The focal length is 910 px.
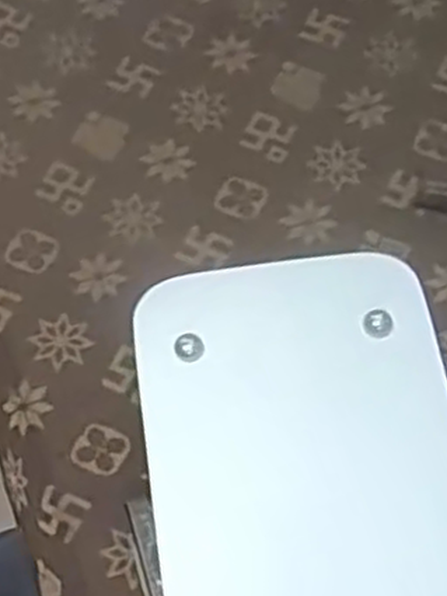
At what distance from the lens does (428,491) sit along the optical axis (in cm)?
35.2

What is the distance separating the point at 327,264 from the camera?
15.35 inches

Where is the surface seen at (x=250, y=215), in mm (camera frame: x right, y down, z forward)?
(11, -36, 403)

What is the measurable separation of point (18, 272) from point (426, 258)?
0.175m

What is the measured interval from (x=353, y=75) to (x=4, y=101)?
16.1 centimetres

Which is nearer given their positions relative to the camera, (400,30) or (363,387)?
(363,387)

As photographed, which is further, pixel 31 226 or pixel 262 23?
pixel 262 23

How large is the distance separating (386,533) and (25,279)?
182 mm

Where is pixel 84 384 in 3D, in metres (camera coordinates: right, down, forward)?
(-0.057, 0.036, 0.368)

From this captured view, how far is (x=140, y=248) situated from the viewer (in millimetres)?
395

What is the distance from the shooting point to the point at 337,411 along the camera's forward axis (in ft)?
1.190

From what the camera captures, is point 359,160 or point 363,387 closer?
point 363,387

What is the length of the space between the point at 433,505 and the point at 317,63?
21.0 cm

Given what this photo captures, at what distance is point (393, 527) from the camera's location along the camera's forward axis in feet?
1.138

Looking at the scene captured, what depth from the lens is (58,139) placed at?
0.414 metres

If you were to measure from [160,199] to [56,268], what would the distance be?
5.6 centimetres

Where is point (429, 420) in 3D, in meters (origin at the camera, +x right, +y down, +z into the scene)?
(0.082, 0.049, 0.361)

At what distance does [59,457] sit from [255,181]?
0.150m

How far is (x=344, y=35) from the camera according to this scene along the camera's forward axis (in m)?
0.440

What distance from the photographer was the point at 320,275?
0.385 metres

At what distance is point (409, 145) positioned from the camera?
417 millimetres
